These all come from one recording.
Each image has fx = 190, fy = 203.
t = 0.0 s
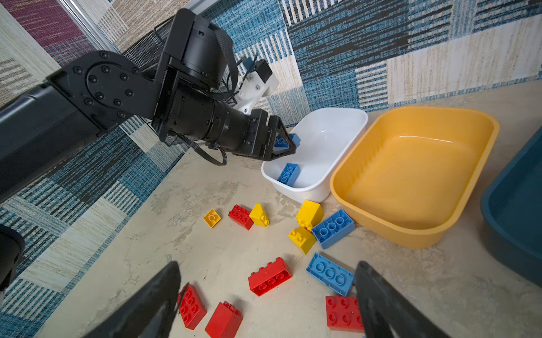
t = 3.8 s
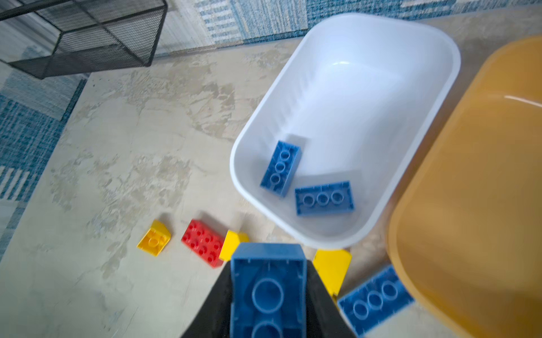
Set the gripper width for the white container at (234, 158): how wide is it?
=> 16.5 centimetres.
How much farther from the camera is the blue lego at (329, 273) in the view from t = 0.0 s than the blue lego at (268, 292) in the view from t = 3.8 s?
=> 21.0 centimetres.
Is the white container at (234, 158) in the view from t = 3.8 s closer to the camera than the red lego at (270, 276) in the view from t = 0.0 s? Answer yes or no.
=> Yes.
